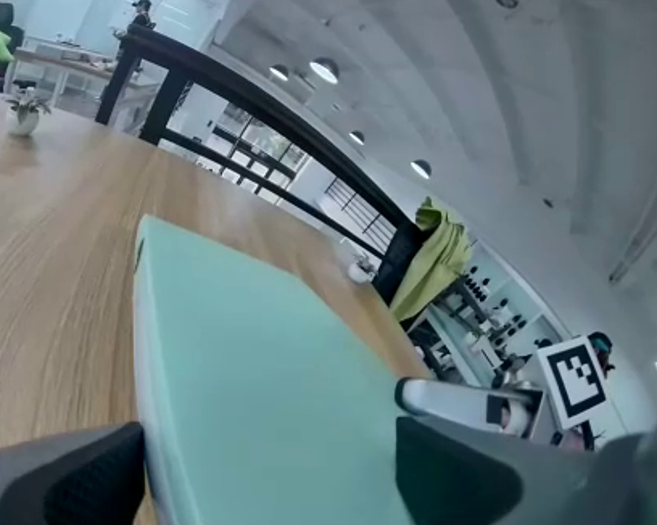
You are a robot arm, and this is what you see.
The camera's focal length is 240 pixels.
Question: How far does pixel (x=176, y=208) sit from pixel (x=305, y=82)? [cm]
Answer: 729.0 centimeters

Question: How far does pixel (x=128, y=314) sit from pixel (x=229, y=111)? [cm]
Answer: 799.6 centimeters

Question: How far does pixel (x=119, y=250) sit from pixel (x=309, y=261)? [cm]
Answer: 41.5 centimeters

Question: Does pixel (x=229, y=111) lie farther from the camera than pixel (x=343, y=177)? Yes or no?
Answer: Yes

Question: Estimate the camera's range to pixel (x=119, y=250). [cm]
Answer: 20.4 centimeters

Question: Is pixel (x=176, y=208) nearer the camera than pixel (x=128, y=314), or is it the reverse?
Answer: Pixel (x=128, y=314)

